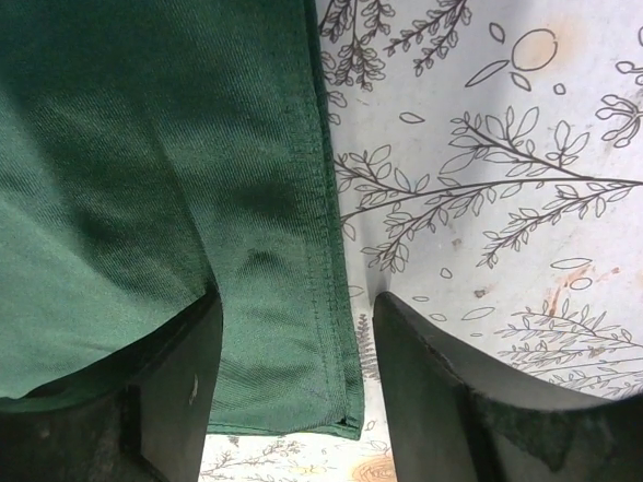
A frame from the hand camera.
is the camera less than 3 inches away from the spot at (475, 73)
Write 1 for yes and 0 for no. 0
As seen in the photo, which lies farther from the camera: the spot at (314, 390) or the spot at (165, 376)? The spot at (314, 390).
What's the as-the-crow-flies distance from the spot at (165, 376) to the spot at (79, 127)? 2.3 inches.
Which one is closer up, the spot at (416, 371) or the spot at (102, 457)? The spot at (102, 457).
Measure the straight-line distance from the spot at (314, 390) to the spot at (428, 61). 5.0 inches.
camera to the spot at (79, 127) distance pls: 4.1 inches.
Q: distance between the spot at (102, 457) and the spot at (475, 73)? 3.9 inches.
